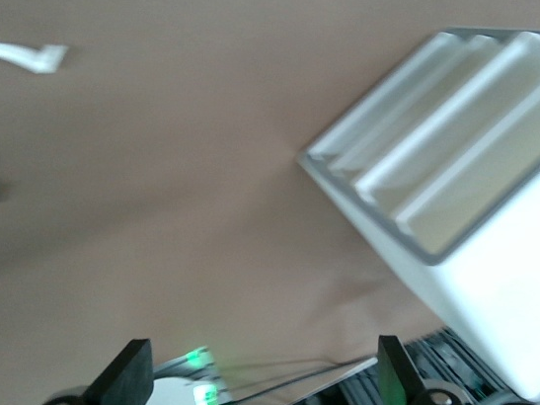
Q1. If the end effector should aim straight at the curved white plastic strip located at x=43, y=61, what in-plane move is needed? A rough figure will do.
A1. Left 23 centimetres and up 18 centimetres.

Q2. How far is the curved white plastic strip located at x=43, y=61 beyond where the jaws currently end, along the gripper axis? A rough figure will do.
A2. 23 centimetres.

